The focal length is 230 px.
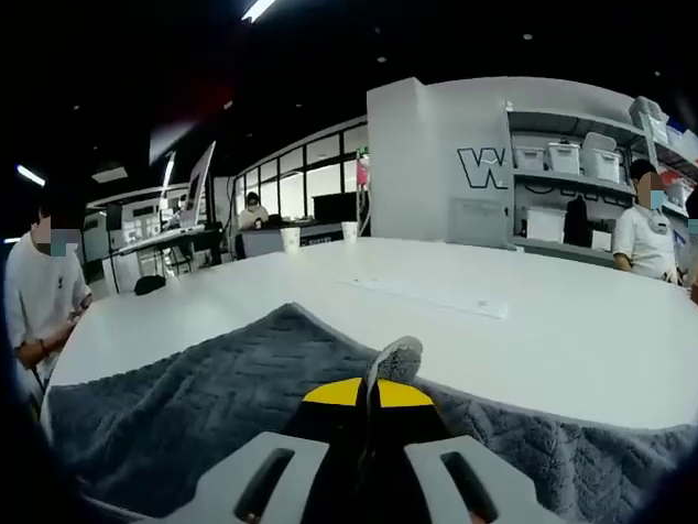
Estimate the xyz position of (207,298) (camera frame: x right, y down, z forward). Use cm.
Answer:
(-26.3, 6.4, 37.2)

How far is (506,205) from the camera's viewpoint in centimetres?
190.1

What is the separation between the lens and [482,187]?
2.082m

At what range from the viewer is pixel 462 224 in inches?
88.33

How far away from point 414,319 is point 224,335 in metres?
0.224

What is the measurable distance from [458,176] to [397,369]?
258.2 cm

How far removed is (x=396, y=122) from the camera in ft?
7.628

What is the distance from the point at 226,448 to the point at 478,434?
0.150 meters

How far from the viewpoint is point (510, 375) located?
0.146m

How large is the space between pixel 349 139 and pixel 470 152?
7.095 ft

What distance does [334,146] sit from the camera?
12.530 ft

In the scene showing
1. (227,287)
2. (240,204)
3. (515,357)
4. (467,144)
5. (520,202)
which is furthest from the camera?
(240,204)

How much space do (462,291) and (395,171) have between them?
2405mm

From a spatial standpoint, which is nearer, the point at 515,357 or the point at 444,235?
the point at 515,357

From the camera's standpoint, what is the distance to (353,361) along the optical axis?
17.6 centimetres

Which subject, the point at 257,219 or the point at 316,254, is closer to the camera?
the point at 316,254

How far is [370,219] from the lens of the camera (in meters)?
2.779

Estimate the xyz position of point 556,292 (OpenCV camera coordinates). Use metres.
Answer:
(0.391, 0.051, 0.309)

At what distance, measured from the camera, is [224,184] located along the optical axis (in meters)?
5.051

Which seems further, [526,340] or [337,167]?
[337,167]

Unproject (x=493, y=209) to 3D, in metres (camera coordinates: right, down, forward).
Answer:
(1.452, -0.551, 1.999)

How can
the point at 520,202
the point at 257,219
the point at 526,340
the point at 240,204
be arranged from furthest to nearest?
the point at 240,204 > the point at 257,219 > the point at 520,202 > the point at 526,340

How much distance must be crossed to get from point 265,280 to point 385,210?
7.637 feet
